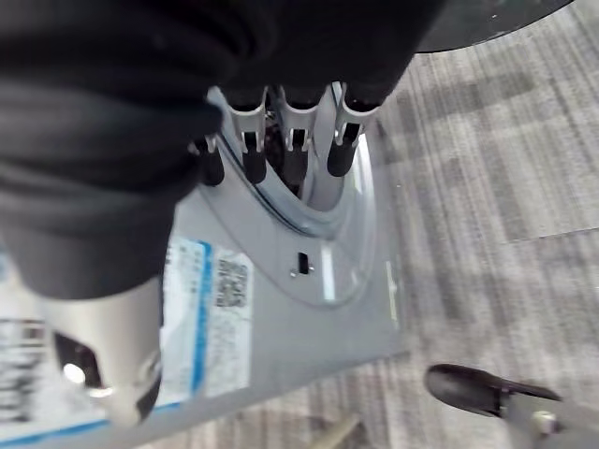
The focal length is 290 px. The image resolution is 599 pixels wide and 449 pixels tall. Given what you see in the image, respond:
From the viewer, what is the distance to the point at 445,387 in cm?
49.0

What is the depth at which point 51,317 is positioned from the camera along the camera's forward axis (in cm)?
7.4

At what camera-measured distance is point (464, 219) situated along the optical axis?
2.275 ft

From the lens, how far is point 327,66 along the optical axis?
78mm

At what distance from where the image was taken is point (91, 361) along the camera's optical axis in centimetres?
8.1

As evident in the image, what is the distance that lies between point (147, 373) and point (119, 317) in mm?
32

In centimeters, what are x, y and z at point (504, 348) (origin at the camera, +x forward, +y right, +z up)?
(59.5, 42.9, -21.7)

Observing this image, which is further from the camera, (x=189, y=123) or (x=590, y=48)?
(x=590, y=48)

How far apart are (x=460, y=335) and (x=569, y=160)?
1.491 feet

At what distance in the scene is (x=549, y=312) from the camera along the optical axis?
1.918 ft

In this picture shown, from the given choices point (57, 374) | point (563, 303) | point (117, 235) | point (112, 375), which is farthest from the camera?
point (563, 303)

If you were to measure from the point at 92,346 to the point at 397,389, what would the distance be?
2.280 ft

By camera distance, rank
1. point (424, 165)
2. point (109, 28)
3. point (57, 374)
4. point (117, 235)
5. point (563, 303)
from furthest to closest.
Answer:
point (424, 165), point (563, 303), point (57, 374), point (117, 235), point (109, 28)

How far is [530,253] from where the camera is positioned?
24.60 inches

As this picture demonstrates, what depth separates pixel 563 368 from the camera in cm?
55.4

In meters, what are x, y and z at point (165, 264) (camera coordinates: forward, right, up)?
(0.085, -0.037, -0.007)

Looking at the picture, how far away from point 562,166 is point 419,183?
11.46 inches

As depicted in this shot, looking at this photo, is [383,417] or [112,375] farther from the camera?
[383,417]

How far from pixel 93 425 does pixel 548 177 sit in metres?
0.871

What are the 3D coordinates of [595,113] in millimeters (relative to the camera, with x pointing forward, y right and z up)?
(645, 676, 286)

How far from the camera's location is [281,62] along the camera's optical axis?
7.3 centimetres

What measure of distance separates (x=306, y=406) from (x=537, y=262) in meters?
0.599
